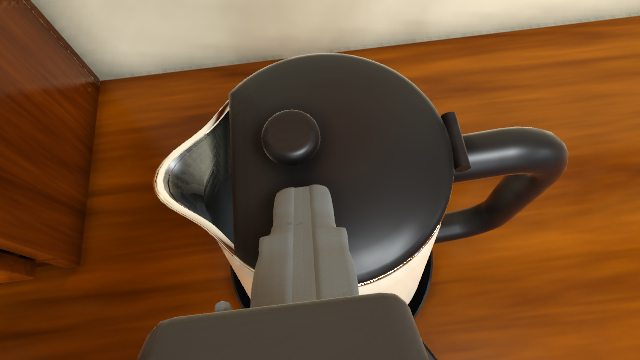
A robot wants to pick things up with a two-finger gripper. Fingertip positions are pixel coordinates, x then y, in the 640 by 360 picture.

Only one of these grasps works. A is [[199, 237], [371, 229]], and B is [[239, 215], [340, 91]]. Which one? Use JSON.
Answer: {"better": "B", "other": "misses"}

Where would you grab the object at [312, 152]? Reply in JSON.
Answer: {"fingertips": [[243, 165], [345, 138]]}

